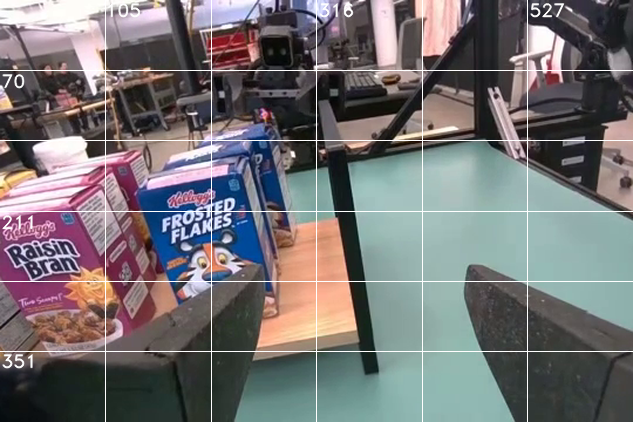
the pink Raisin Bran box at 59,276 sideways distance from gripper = left: 206 millimeters
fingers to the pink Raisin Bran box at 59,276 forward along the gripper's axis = 142 millimeters
